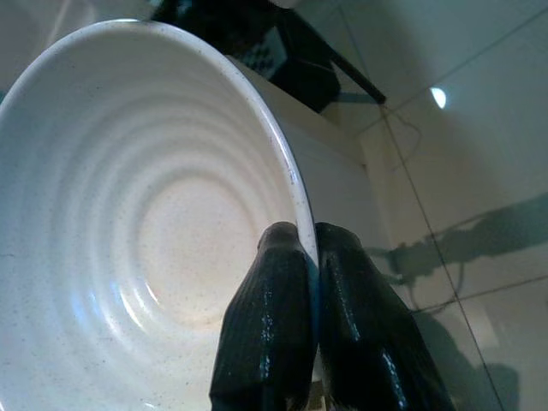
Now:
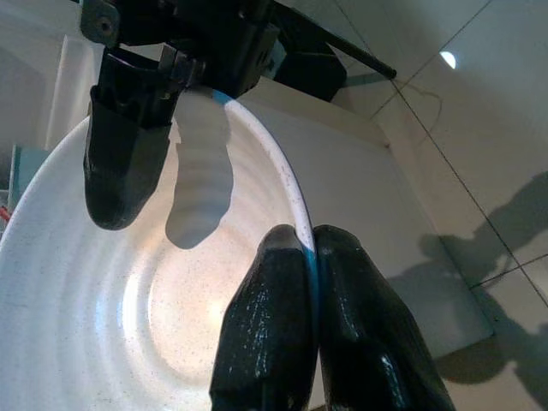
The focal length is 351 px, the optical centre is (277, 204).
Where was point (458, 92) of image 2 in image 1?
[437, 129]
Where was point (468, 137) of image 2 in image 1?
[438, 173]
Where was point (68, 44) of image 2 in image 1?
out of view
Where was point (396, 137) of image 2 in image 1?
[374, 159]
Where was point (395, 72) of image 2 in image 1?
[384, 98]
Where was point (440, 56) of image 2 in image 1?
[430, 92]
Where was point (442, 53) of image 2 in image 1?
[432, 89]
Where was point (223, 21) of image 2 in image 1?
moved
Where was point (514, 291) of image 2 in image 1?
[450, 322]
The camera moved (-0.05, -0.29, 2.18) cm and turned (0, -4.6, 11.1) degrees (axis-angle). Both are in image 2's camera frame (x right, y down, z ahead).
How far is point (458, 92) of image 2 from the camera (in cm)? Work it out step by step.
Same point in image 1: (437, 129)
Lens distortion: small
Corrected for the turn = (437, 129) rotated by (0, 4.6, -11.1) degrees = (454, 93)
Shift in x = 454 - 458 = -4 px, too small to triangulate
Depth ~ 90.3 cm
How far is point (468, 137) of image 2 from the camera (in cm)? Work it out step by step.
Same point in image 1: (438, 173)
Lens distortion: small
Corrected for the turn = (438, 173) rotated by (0, 4.6, -11.1) degrees = (464, 137)
Shift in x = 464 - 468 = -4 px, too small to triangulate
Depth ~ 87.2 cm
